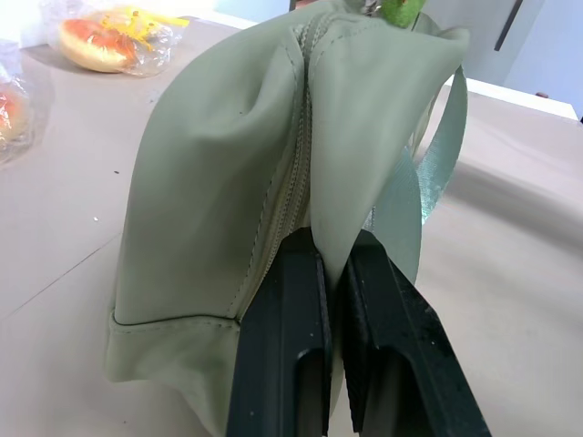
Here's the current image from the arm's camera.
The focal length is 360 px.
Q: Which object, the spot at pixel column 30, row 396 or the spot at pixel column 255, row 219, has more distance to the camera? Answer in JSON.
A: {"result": "spot at pixel column 30, row 396"}
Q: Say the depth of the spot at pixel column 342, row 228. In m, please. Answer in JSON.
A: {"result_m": 0.074}
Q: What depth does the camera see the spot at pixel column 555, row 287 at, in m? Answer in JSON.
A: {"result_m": 0.268}
